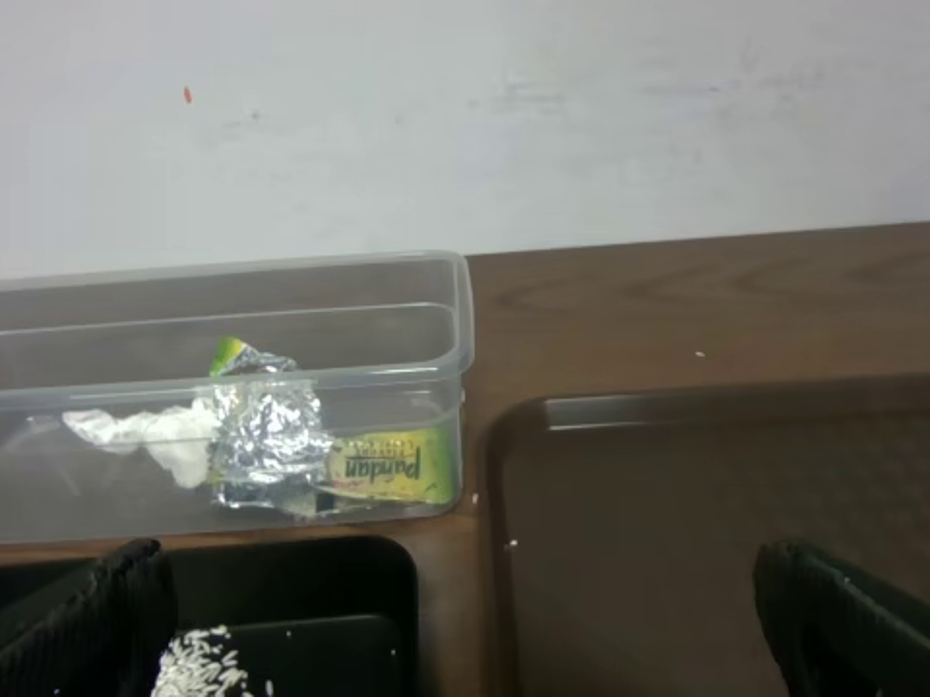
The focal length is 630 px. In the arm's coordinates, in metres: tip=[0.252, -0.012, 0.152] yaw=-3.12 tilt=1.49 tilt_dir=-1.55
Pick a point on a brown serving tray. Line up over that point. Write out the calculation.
Brown serving tray: at (911, 471)
Spot straight below the gripper: below the picture
Gap right in the picture ≈ 0.233 m
Gap up in the picture ≈ 0.187 m
Picture right, in the arm's axes = (cos(yaw), sin(yaw)) = (cos(-3.12), sin(-3.12)) = (-1.000, -0.022)
Picture up, in the arm's axes = (-sin(yaw), cos(yaw)) = (0.022, -1.000)
Move = gap right × picture right + gap up × picture up = 0.233 × (-1.000, -0.022) + 0.187 × (0.022, -1.000) = (-0.229, -0.192) m
Target = tip + move = (0.252, -0.012) + (-0.229, -0.192) = (0.023, -0.204) m
Distance to move = √((-0.229)² + (-0.192)²) = 0.299 m
Lined up to begin with (within 0.02 m)? 0.299 ≥ 0.02, so no
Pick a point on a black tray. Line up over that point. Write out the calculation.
Black tray: at (312, 599)
Spot straight below the gripper: below the picture
Gap right in the picture ≈ -0.072 m
Gap up in the picture ≈ 0.116 m
Picture right, in the arm's axes = (cos(yaw), sin(yaw)) = (cos(-3.12), sin(-3.12)) = (-1.000, -0.022)
Picture up, in the arm's axes = (-sin(yaw), cos(yaw)) = (0.022, -1.000)
Move = gap right × picture right + gap up × picture up = -0.072 × (-1.000, -0.022) + 0.116 × (0.022, -1.000) = (0.075, -0.114) m
Target = tip + move = (0.252, -0.012) + (0.075, -0.114) = (0.327, -0.126) m
Distance to move = √(0.075² + (-0.114)²) = 0.136 m
Lined up to begin with (within 0.02 m)? 0.136 ≥ 0.02, so no
